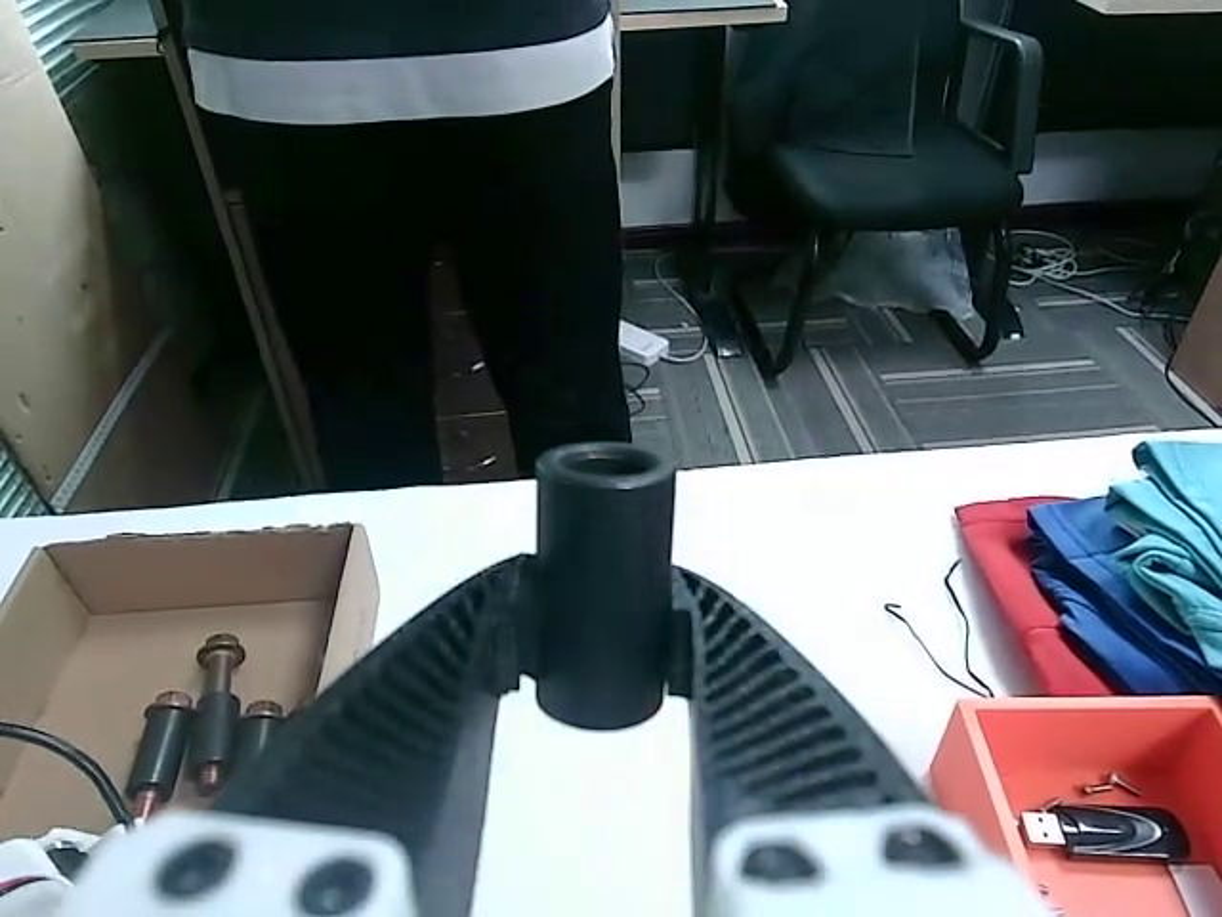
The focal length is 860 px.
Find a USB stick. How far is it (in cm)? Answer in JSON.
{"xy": [1083, 830], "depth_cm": 32.9}
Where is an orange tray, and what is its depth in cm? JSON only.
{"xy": [1068, 782], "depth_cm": 35.3}
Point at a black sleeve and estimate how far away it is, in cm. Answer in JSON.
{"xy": [604, 505], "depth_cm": 12.9}
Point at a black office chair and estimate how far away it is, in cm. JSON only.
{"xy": [877, 115], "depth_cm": 161.6}
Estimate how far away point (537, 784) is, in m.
0.362
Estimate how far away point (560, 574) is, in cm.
13.4
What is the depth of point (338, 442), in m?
1.059
